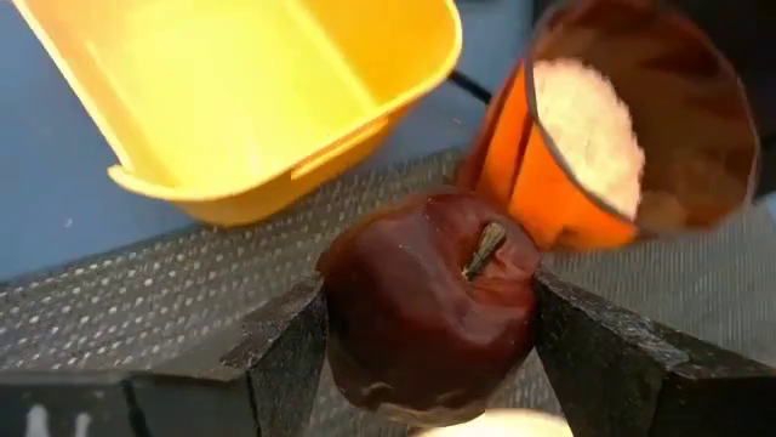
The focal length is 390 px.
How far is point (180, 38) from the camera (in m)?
0.22
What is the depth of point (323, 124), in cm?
22.8
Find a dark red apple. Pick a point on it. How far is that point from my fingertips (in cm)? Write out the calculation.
Where the fingertips would meet: at (427, 291), depth ≈ 11.0 cm
Dark red apple: at (427, 271), depth ≈ 8.9 cm
Ahead = object depth - fingertip depth = 8.9 - 11.0 = -2.1 cm
Right of the fingertips ≈ -0.2 cm
Down from the fingertips ≈ -0.8 cm
Total distance = √(ahead² + right² + down²) = √((-2.1)² + (-0.2)² + (-0.8)²) = 2.3 cm
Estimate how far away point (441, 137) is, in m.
0.25
